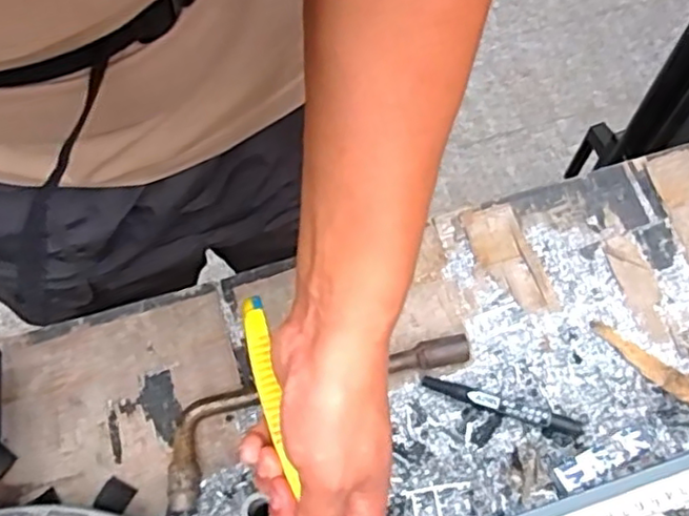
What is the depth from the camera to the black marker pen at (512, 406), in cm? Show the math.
Edge pixels: (421, 381), (583, 432)
Physical size across the view ~ 13.9 cm
Apparent size = sqrt((583 - 421)**2 + (432 - 381)**2) = 170 px
Focal length ~ 670 px
Distance = focal length * physical size / apparent size = 670 * 13.9 / 170 = 54.8 cm
